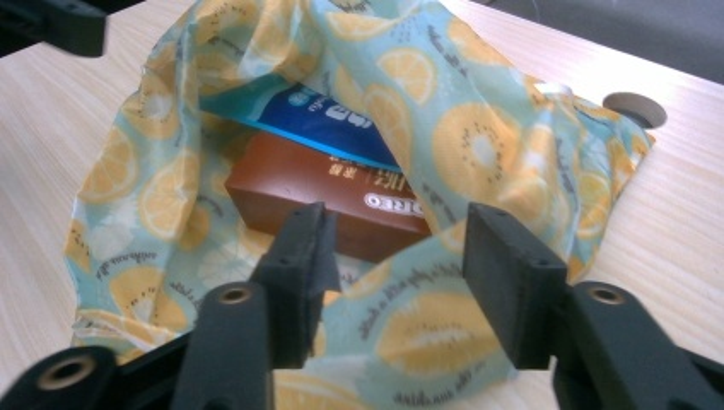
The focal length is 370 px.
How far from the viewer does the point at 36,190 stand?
0.289m

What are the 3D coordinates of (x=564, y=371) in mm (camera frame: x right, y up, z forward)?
(38, -31, 68)

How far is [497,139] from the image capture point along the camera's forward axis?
171mm

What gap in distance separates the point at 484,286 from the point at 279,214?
0.162 m

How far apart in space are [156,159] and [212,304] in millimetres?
178

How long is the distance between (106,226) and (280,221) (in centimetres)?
9.2

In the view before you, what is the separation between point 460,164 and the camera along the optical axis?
0.170 metres

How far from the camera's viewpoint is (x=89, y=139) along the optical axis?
320 millimetres

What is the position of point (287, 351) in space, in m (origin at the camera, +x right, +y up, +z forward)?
(-0.015, -0.029, 0.074)

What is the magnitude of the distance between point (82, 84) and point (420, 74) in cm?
36.3

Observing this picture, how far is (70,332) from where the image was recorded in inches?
8.76

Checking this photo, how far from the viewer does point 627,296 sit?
0.216 feet

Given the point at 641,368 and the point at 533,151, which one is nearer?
the point at 641,368

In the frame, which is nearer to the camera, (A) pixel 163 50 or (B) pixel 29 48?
(A) pixel 163 50

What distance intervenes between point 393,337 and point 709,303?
208mm

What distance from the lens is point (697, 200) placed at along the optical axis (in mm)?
255

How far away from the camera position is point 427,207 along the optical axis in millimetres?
181

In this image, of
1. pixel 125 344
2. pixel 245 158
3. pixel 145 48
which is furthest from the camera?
pixel 145 48

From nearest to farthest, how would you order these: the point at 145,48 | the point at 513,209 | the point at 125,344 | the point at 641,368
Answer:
the point at 641,368, the point at 513,209, the point at 125,344, the point at 145,48

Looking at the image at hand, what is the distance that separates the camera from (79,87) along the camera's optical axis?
0.364 m

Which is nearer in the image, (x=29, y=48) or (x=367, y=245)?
(x=367, y=245)

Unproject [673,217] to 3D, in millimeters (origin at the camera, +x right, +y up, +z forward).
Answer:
(211, -8, 247)

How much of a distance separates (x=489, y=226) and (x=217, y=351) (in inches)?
2.49
